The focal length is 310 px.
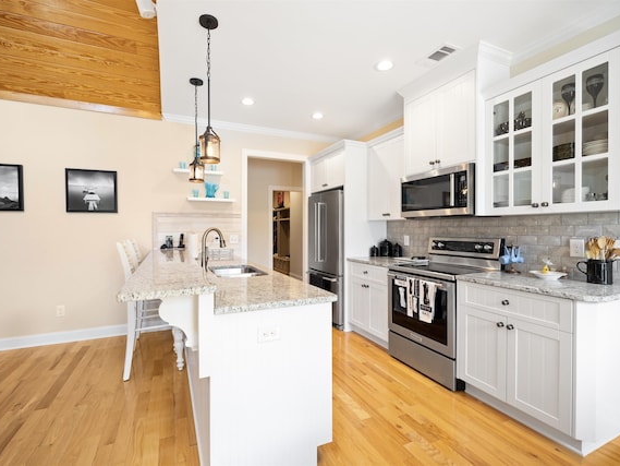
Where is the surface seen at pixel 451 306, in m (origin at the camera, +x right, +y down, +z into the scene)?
(1.05, 0.54, 2.34)

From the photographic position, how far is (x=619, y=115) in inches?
69.7

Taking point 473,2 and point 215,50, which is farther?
point 215,50

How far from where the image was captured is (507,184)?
238cm

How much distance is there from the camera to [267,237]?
5753mm

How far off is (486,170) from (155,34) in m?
3.31

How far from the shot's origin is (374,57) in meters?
2.45

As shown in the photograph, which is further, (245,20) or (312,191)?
(312,191)

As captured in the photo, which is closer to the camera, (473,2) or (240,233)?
(473,2)

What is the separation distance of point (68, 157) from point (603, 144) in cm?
454

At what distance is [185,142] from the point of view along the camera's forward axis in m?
3.75

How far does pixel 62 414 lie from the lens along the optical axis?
6.56 feet

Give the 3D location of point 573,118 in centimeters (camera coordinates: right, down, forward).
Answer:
(162, -71, 196)

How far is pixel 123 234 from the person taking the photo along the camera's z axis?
11.4 feet

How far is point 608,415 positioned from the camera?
1.74 metres

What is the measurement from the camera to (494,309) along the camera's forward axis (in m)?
2.07

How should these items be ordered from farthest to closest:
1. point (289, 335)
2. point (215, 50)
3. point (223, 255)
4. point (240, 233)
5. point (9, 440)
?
point (240, 233) > point (223, 255) > point (215, 50) > point (9, 440) > point (289, 335)

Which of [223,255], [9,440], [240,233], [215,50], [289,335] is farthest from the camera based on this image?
[240,233]

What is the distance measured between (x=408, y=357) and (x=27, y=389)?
10.1 ft

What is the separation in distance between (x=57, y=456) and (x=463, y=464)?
7.08 feet

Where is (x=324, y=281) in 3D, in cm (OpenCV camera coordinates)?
(17, 60, 389)

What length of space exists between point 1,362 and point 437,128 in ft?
14.8

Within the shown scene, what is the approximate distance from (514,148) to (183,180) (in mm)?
3379
